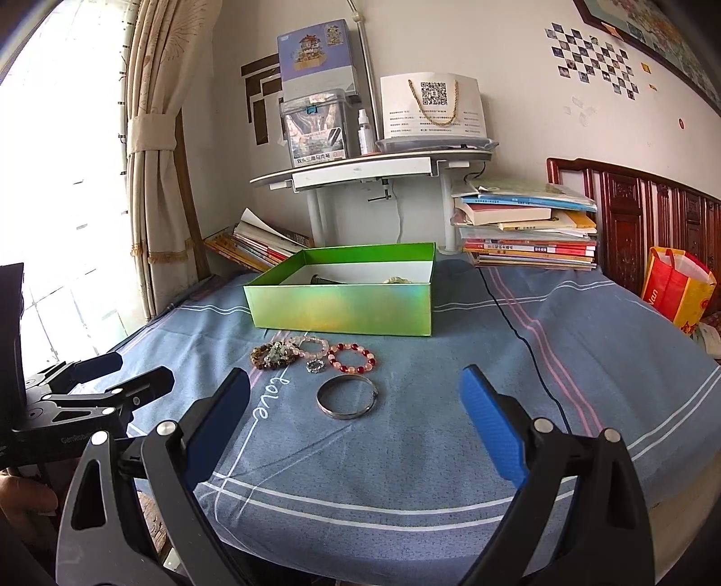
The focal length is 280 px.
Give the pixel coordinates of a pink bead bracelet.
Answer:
(311, 345)

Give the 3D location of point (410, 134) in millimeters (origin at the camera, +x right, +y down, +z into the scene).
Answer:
(121, -356, 543)

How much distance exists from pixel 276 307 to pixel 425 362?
22.5cm

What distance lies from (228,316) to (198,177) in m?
0.450

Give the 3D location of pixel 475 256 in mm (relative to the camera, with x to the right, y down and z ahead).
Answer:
(249, -76, 541)

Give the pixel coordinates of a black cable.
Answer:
(532,356)

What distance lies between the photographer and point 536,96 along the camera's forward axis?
51.7 centimetres

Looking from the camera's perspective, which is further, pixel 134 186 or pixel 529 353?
pixel 134 186

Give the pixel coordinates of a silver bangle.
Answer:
[346,397]

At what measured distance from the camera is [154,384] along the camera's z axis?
135mm

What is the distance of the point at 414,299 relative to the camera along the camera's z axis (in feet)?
1.074

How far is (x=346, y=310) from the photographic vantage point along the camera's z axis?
0.362m

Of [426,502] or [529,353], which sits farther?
[529,353]

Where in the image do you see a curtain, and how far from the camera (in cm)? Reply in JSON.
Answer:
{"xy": [158, 158], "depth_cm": 45.6}

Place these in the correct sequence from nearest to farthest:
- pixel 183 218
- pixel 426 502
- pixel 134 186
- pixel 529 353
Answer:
pixel 426 502, pixel 529 353, pixel 134 186, pixel 183 218

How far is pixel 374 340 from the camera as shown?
356 millimetres

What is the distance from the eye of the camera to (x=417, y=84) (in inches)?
18.88

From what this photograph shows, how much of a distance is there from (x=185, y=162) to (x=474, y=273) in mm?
744

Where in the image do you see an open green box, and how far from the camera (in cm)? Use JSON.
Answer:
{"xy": [347, 311], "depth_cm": 36.1}

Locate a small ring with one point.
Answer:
[314, 368]

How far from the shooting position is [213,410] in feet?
0.248

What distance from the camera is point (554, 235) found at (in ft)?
1.443

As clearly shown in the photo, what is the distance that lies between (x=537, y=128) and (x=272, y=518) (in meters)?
0.942
